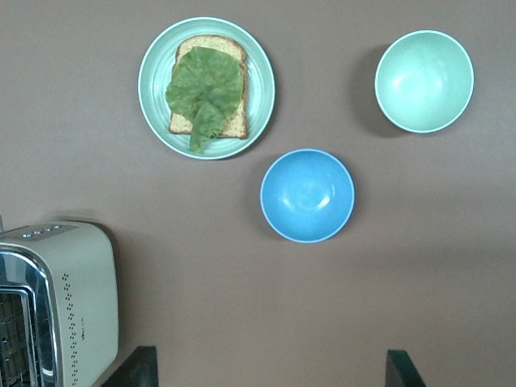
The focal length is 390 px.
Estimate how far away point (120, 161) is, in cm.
60.5
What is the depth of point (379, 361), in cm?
65.8
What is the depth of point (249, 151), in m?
0.60
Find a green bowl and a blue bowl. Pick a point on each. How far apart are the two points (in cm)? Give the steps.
Green bowl: at (424, 84), depth ≈ 56.9 cm
Blue bowl: at (308, 195), depth ≈ 59.6 cm
Offset in the image plane ≈ 23.4 cm
Depth offset = 59.6 - 56.9 = 2.7 cm
Total distance = √(offset in the image plane² + depth offset²) = √(23.4² + 2.7²) = 23.6 cm
